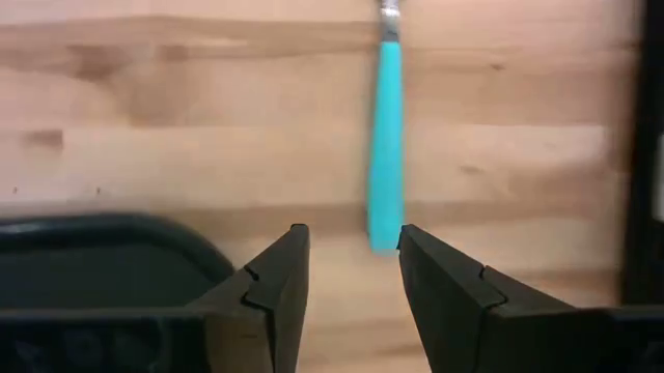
1. If I wanted my jaws lined up with the teal-handled knife at x=386, y=207, how far would I slide sideways?
Right 0.020 metres.
2. Would moving the gripper 0.2 metres in its pointing direction leave it still before the teal-handled knife at x=386, y=207?
No.
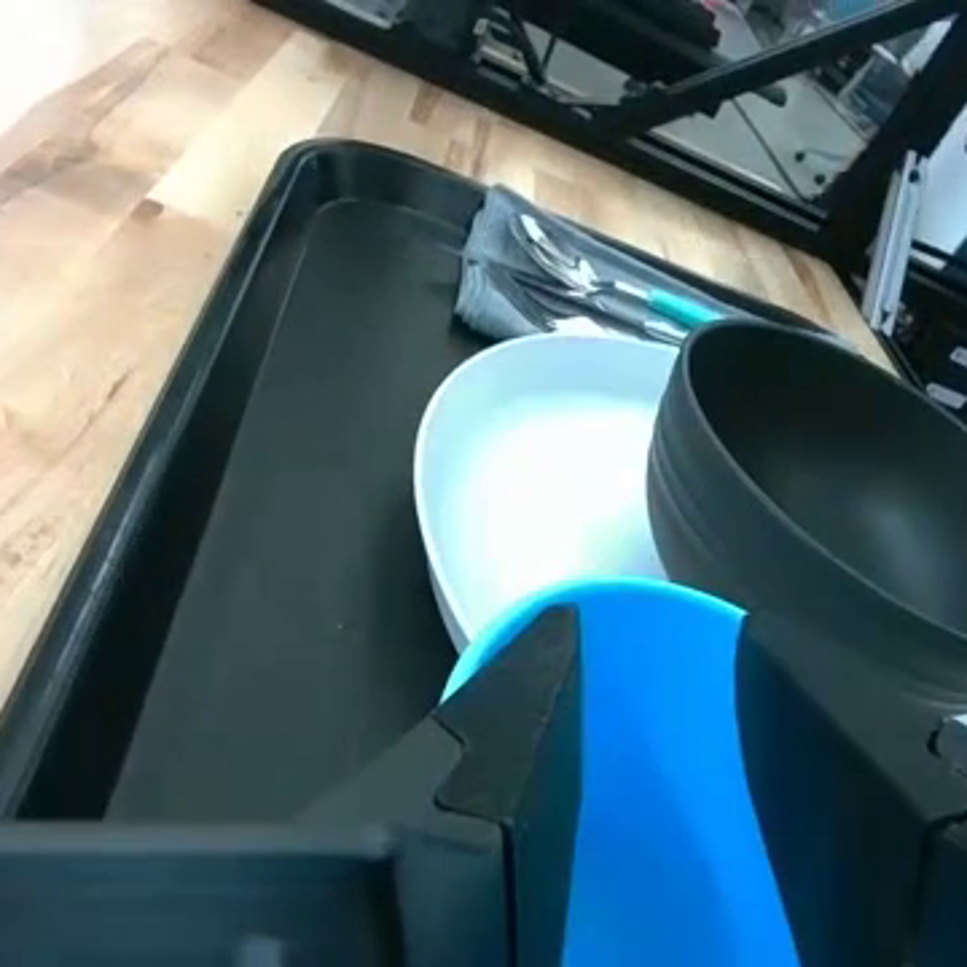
3. If I wanted my jaws lined up with the plate at x=541, y=412, how far would I slide sideways?
Left 0.027 metres.
4. Would moving the gripper 0.1 metres in its pointing direction leave it still before the plate at x=541, y=412?
Yes.
